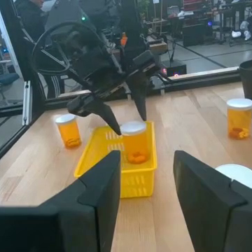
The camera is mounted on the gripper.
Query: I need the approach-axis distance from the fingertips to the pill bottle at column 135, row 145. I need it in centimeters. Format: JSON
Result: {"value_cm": 26}
